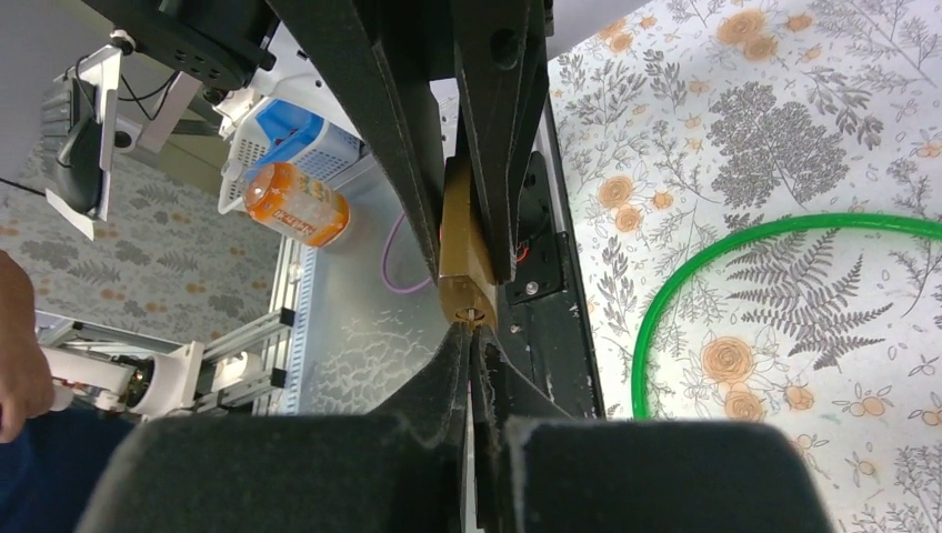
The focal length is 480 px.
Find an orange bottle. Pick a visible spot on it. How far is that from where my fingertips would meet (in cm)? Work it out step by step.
Where the fingertips would meet: at (472, 331), depth: about 14.9 cm
Orange bottle: at (292, 204), depth: about 74.3 cm
Forward = object depth - fingertip depth = 74.3 - 14.9 = 59.4 cm
Right of the fingertips: about -28.3 cm
Down from the fingertips: about -12.2 cm
Distance = sqrt(forward^2 + right^2 + down^2) = sqrt(59.4^2 + (-28.3)^2 + (-12.2)^2) = 66.9 cm
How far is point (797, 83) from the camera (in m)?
0.455
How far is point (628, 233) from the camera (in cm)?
50.2
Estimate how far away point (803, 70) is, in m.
0.456
